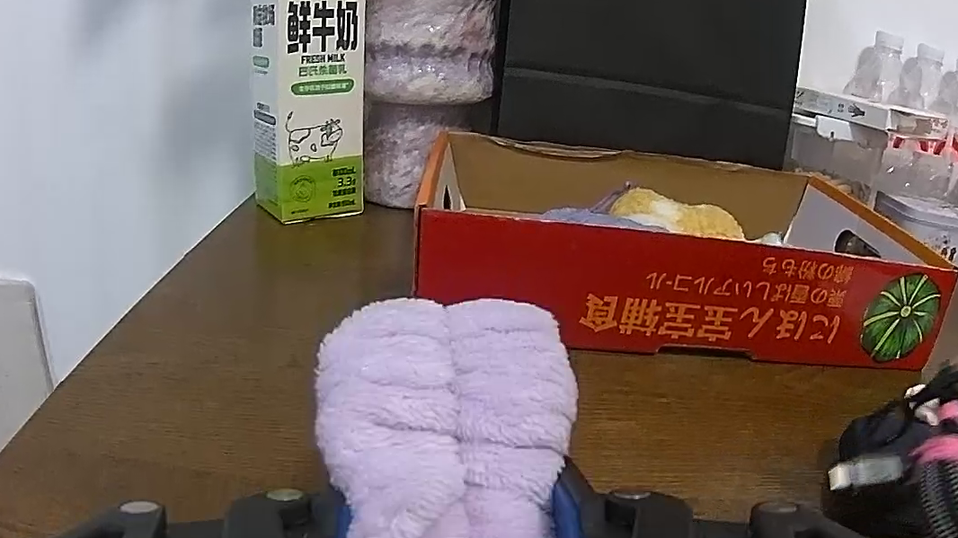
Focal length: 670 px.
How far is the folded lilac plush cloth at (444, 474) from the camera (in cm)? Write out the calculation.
Actual size ≈ 4.4 cm
Edges: (331, 480), (558, 470)
Apparent size = √((558 − 331)² + (480 − 470)²) = 227 px
Distance from the camera = focal length × actual size / apparent size = 670 × 4.4 / 227 = 13.0 cm
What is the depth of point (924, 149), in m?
0.578
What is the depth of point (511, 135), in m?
0.538
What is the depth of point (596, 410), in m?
0.303
